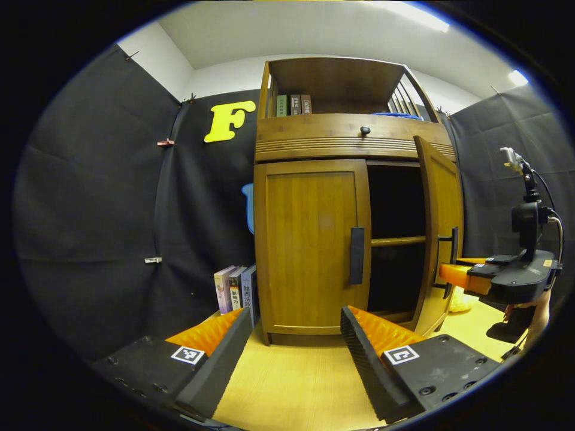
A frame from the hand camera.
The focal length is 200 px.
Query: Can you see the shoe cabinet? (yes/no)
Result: Yes.
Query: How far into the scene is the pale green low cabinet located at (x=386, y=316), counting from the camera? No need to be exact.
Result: Not visible.
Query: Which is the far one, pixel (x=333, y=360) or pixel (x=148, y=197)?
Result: Pixel (x=148, y=197).
